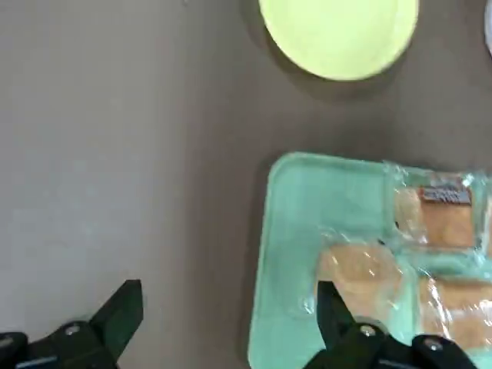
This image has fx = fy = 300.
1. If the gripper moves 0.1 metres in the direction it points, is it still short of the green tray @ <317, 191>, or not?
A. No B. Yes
B.
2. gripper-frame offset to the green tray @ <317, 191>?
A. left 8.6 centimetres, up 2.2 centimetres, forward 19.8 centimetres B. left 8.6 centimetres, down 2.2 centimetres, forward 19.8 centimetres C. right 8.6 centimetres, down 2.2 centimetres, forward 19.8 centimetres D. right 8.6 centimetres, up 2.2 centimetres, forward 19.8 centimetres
D.
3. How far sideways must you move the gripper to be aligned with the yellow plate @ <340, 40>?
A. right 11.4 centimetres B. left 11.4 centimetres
A.
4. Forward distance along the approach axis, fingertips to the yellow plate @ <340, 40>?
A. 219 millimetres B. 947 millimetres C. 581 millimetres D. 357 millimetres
A.
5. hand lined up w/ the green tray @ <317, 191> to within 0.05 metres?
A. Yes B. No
B.
